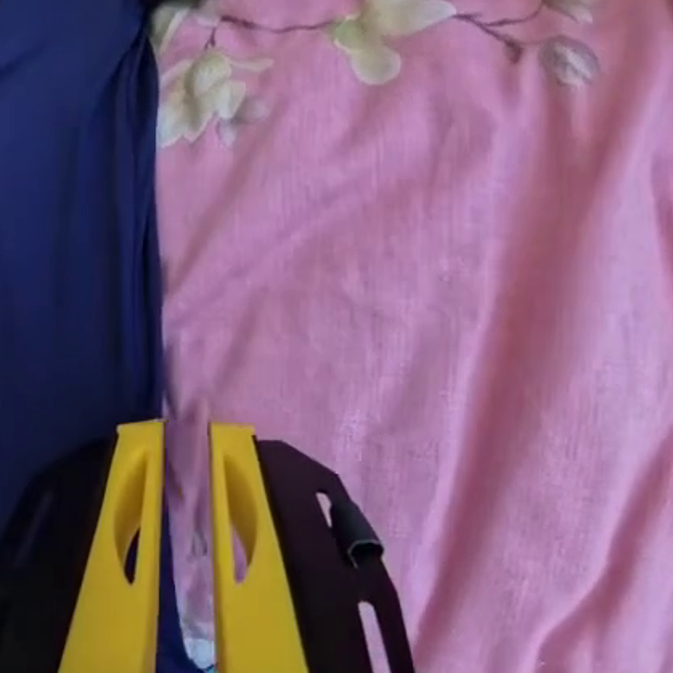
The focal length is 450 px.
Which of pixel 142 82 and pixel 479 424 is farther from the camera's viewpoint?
pixel 142 82

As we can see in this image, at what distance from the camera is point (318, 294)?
0.196 metres

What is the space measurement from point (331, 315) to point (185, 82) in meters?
0.157

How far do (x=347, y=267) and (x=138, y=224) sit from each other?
0.111 m

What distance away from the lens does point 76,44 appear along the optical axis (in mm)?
253

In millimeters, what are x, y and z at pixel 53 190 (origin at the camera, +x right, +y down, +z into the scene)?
(-168, -101, 241)

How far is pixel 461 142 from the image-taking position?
183mm

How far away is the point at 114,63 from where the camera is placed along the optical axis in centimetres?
24.1

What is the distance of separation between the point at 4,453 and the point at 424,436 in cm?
26.4

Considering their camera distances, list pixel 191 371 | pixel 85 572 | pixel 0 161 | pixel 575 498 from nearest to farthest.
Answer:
pixel 85 572 < pixel 575 498 < pixel 191 371 < pixel 0 161

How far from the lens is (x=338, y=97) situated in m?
0.199

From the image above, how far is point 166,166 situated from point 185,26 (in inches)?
3.83

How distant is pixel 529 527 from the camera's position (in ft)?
0.553

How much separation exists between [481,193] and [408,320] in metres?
0.059

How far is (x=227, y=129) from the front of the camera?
0.214 m

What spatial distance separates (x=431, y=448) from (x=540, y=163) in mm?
122

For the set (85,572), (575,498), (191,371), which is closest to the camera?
(85,572)

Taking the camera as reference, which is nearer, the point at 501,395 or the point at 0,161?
the point at 501,395

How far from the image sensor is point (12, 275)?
0.243 m

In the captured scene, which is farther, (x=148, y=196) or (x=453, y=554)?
(x=148, y=196)

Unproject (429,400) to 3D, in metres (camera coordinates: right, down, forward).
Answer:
(0.038, 0.024, 0.183)

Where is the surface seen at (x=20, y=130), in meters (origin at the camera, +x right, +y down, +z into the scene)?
(-0.211, -0.163, 0.258)

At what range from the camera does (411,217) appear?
187 millimetres
